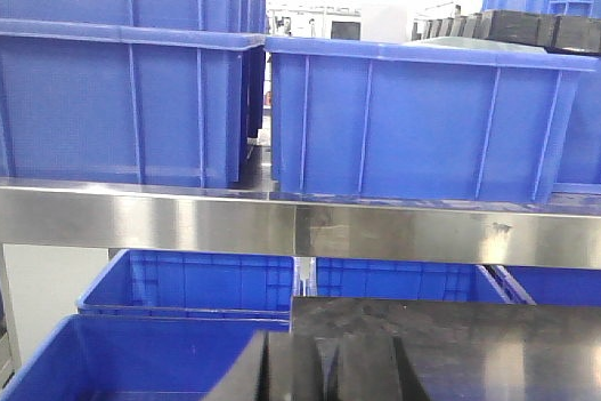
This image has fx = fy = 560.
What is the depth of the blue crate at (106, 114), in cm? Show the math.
Actual span ≈ 15.5 cm
Opposite edges: (103, 180), (111, 26)
Apparent span = √((111 - 103)² + (180 - 26)²) = 154 px
Depth = focal length × actual span / apparent span = 560 × 15.5 / 154 = 56.4 cm
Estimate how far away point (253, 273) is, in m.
1.498
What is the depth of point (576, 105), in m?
0.726
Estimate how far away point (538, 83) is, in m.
0.581
